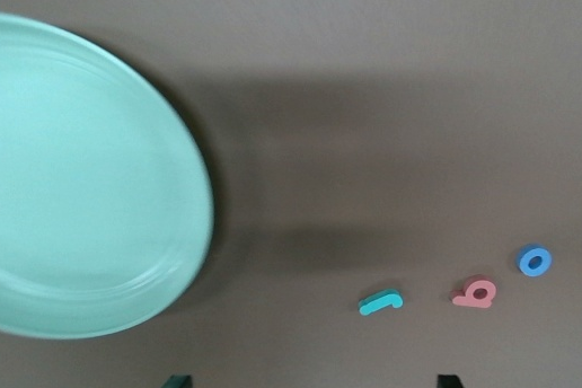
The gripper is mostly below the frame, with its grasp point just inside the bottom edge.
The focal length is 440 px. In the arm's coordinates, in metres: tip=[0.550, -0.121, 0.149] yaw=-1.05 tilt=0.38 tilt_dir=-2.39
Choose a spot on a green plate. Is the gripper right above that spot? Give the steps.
Green plate: at (95, 191)
Where the gripper would land: (305, 215)
Error right in the picture ≈ -0.131 m
Error up in the picture ≈ 0.029 m
Picture right, in the arm's axes = (cos(yaw), sin(yaw)) = (cos(-1.05), sin(-1.05)) = (0.498, -0.867)
Picture up, in the arm's axes = (-sin(yaw), cos(yaw)) = (0.867, 0.498)
Move = error right × picture right + error up × picture up = -0.131 × (0.498, -0.867) + 0.029 × (0.867, 0.498) = (-0.040, 0.128) m
New position = tip + move = (0.550, -0.121) + (-0.040, 0.128) = (0.510, 0.007) m
Length of the move = √((-0.040)² + 0.128²) = 0.134 m
Lined up (within 0.02 m)? 0.134 ≥ 0.02, so no
